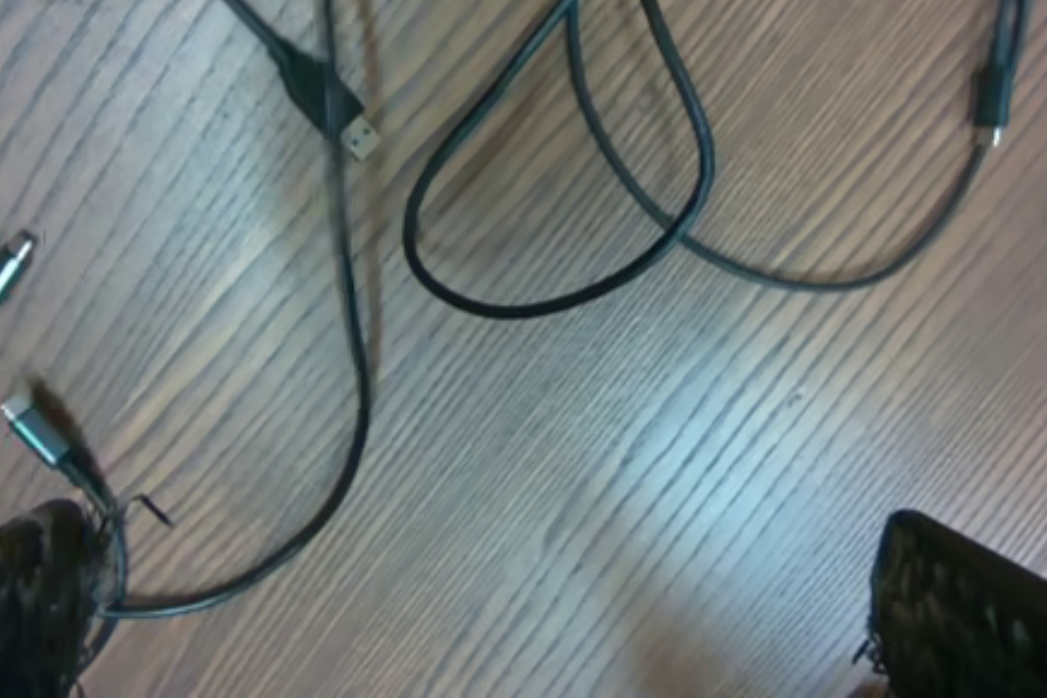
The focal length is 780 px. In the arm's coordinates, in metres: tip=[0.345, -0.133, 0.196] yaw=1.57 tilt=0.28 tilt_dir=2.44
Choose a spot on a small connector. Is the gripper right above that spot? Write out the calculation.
Small connector: pixel (1, 275)
Where the gripper would land: (404, 242)
Offset right in the image ≈ -0.138 m
Offset up in the image ≈ -0.009 m
Image right, in the arm's axes = (cos(yaw), sin(yaw)) = (cos(1.57), sin(1.57)) = (0.001, 1.000)
Image up, in the arm's axes = (-sin(yaw), cos(yaw)) = (-1.000, 0.001)
Move = offset right × image right + offset up × image up = -0.138 × (0.001, 1.000) + (-0.009) × (-1.000, 0.001) = (0.009, -0.138) m
Goal = tip + move = (0.345, -0.133) + (0.009, -0.138) = (0.354, -0.271) m
Distance to move = √(0.009² + (-0.138)²) = 0.138 m
Lined up (within 0.02 m)? 0.138 ≥ 0.02, so no
